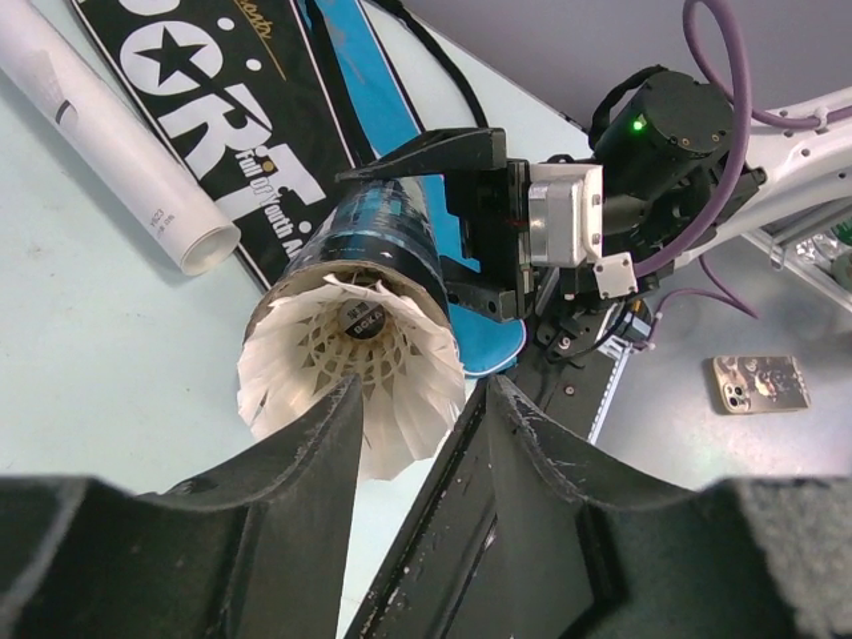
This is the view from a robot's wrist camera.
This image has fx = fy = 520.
Query: Would sliding the white shuttlecock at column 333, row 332 a little rightward in the image bring it nearer to the white tube?
Result: no
Query: After spinning the image half a turn, is the white tube on the left-hand side?
Result: no
